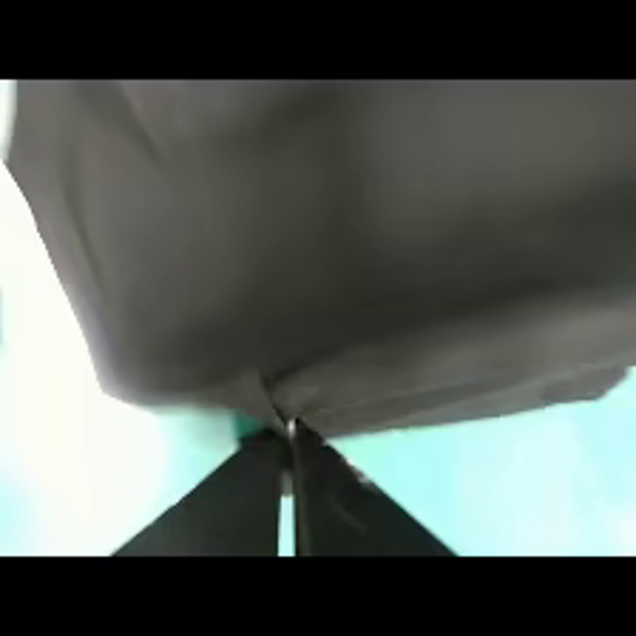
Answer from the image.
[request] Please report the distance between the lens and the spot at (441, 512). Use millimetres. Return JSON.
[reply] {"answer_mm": 350}
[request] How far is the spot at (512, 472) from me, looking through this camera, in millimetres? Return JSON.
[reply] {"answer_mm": 353}
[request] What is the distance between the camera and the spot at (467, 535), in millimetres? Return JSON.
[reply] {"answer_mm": 355}
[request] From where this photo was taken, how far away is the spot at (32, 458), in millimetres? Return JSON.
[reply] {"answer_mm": 309}
